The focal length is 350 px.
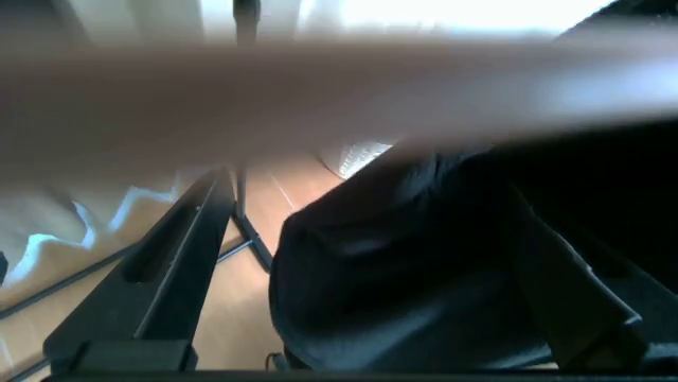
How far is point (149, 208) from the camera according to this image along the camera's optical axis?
3.645 ft

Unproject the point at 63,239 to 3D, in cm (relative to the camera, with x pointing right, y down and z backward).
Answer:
(-77.0, 13.7, -96.7)

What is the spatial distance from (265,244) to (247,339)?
29.4cm

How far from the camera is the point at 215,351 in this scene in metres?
0.97

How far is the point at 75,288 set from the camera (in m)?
0.96

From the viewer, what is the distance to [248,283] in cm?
108.0

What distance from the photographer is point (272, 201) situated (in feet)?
4.06

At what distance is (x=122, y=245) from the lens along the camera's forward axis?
1039 millimetres

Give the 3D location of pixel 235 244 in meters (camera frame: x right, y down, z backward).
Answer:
(-0.325, 0.175, -1.125)

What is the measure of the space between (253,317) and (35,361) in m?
0.54

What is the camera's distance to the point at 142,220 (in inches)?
42.90

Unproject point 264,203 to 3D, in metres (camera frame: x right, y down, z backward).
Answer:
(-0.252, 0.043, -1.227)

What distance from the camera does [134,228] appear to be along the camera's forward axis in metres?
1.07

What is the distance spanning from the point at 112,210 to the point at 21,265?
0.865 feet

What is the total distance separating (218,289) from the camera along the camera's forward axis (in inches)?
41.23

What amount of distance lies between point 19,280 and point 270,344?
70.8 cm

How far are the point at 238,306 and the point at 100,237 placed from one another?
0.47 meters
